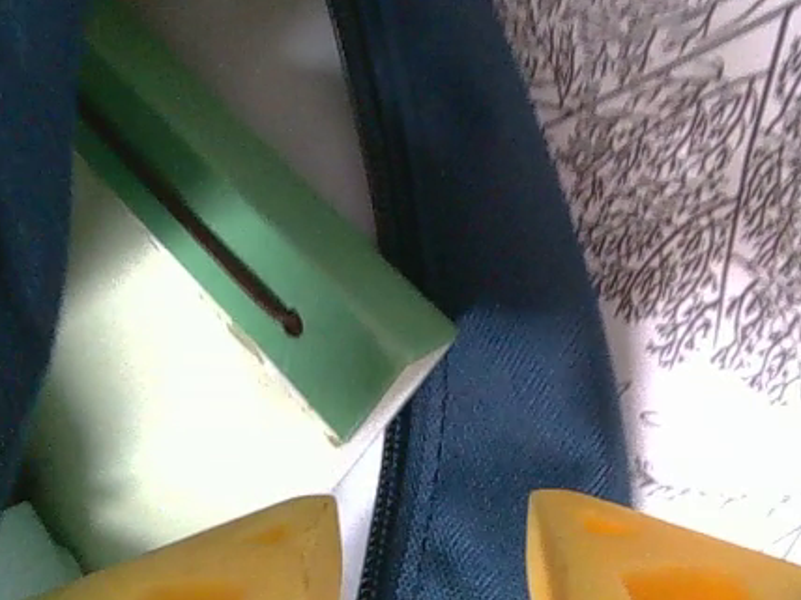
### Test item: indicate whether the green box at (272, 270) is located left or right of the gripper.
left

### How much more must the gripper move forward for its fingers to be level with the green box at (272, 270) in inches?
1.1

